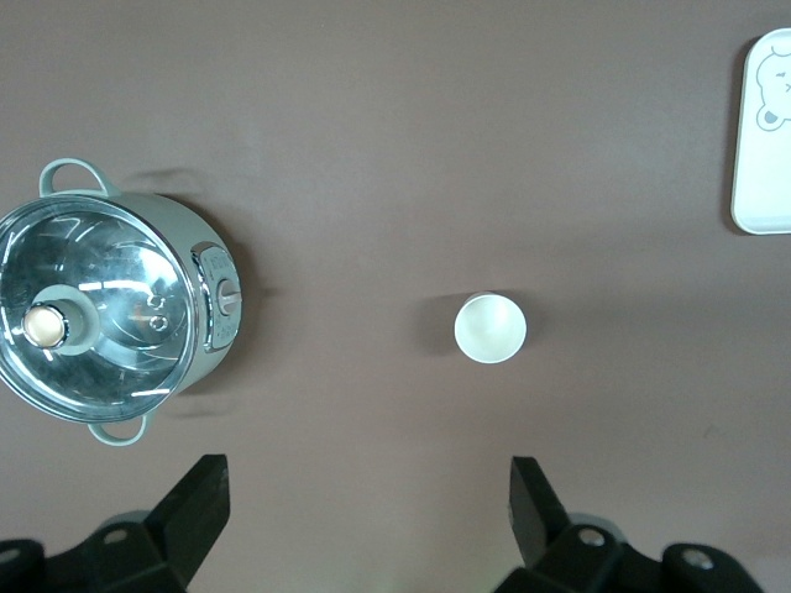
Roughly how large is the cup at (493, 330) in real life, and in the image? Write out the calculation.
Physical span ≈ 7.7 cm
Opposite edges: (458, 313), (522, 345)
Span in pixels = √((522 - 458)² + (345 - 313)²) = 72 px
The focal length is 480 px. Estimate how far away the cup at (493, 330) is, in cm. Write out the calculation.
Depth = focal length · physical span / span in pixels = 480 · 7.7 / 72 = 51.3 cm
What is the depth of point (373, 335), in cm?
61.6
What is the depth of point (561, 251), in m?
0.58
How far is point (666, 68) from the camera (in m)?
0.54
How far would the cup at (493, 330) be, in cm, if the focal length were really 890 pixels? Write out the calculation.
Depth = focal length · physical span / span in pixels = 890 · 7.7 / 72 = 95.2 cm
